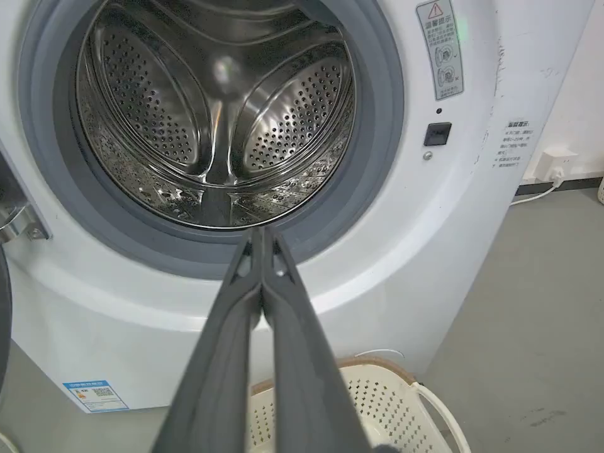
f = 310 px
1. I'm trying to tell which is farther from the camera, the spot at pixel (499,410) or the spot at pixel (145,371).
the spot at pixel (499,410)
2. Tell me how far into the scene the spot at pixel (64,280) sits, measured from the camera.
32 centimetres
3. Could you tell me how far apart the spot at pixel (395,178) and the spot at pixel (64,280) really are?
38 centimetres
